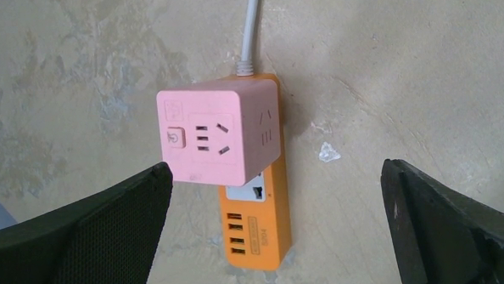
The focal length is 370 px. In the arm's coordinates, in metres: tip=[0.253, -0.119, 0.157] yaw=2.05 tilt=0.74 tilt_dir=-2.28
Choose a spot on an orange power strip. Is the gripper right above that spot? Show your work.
Orange power strip: at (254, 220)
Spot straight below the gripper: (350, 107)
Gap right in the picture: about -0.068 m
Gap up in the picture: about -0.091 m
Picture right, in the arm's axes = (cos(yaw), sin(yaw)) = (cos(2.05), sin(2.05)) = (-0.461, 0.887)
Picture up, in the arm's axes = (-sin(yaw), cos(yaw)) = (-0.887, -0.461)
Move = gap right * picture right + gap up * picture up = -0.068 * (-0.461, 0.887) + (-0.091) * (-0.887, -0.461) = (0.112, -0.018) m
Target = tip + move = (0.253, -0.119) + (0.112, -0.018) = (0.365, -0.137) m
Length of the move = sqrt(0.112^2 + (-0.018)^2) = 0.113 m
Lined up (within 0.02 m)? 0.113 >= 0.02, so no
